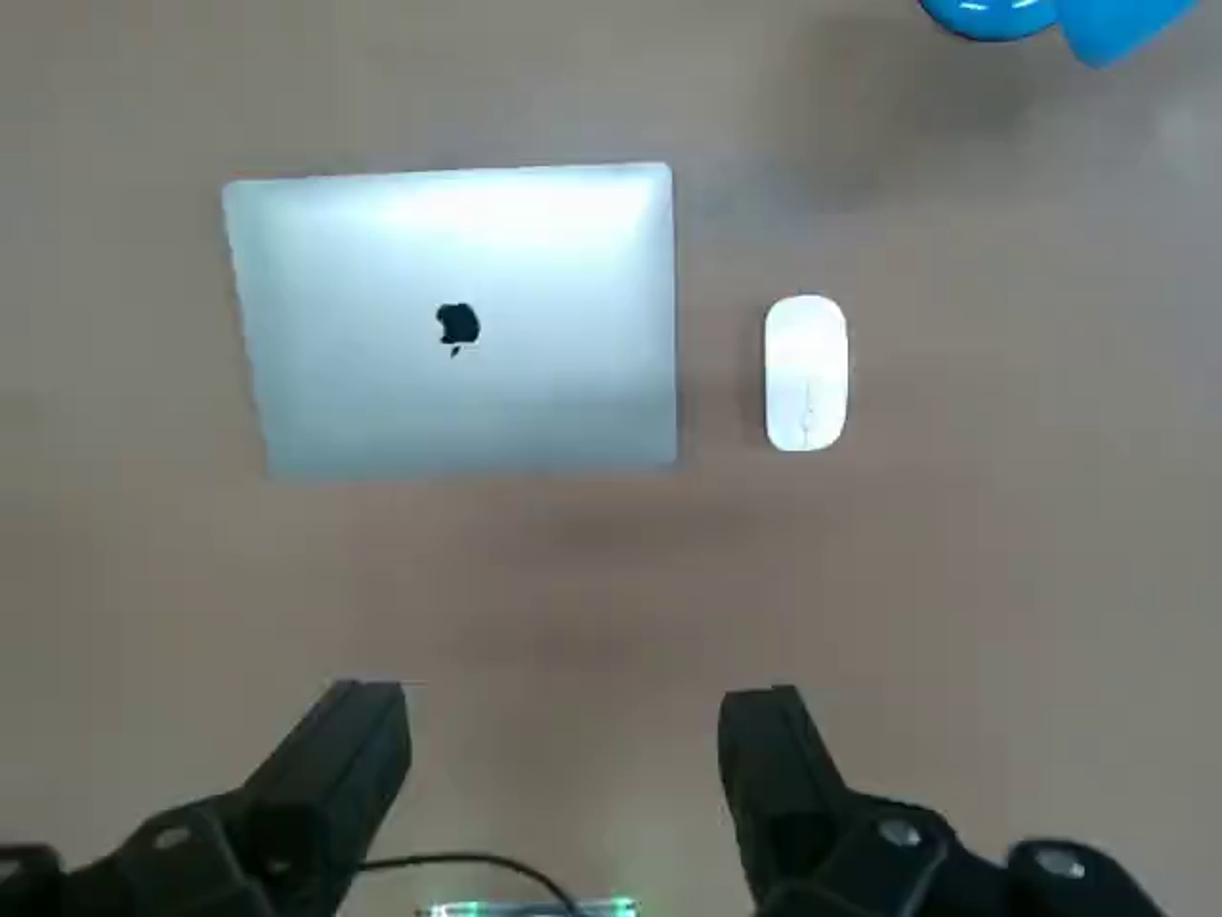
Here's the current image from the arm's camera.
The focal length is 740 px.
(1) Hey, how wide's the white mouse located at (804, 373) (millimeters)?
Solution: about 61 mm
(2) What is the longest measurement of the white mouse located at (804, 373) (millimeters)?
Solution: about 112 mm
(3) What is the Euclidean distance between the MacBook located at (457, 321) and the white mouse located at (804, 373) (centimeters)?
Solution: about 24.9 cm
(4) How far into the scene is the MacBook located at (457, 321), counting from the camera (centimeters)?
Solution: about 52.0 cm
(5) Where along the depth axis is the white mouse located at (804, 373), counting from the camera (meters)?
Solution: about 0.526 m
